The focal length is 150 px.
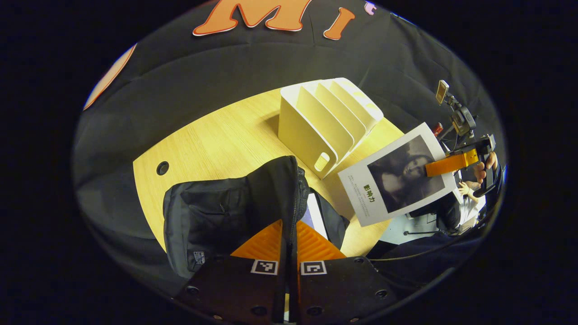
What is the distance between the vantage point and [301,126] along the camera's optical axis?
35.1 cm

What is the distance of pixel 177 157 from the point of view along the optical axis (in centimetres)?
42.0

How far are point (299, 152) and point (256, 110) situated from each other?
0.979 ft

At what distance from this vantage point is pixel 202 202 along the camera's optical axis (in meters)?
0.318

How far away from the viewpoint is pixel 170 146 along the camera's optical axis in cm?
43.4

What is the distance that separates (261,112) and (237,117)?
4.04 inches

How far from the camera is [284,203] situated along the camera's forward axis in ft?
0.469

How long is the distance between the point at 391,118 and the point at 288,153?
3.821ft

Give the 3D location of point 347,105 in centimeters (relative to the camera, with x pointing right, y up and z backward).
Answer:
(22.1, 25.0, -46.0)

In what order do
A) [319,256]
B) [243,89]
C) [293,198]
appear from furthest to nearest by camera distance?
[243,89], [293,198], [319,256]

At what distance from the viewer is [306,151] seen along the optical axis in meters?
0.412

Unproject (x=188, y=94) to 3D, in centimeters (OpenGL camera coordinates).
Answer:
(-34.2, 27.8, -35.2)

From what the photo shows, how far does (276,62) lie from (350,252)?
0.833 m

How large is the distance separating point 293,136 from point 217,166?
0.263 m

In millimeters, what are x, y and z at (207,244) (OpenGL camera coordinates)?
(-195, -219, -260)

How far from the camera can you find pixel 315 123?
421 mm

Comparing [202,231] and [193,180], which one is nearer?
[202,231]

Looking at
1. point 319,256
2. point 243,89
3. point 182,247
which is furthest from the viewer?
point 243,89

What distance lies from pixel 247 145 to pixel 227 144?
0.241 feet

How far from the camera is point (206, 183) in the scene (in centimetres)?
34.9

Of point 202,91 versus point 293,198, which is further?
point 202,91

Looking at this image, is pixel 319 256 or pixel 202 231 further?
pixel 202 231

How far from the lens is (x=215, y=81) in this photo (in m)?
0.386
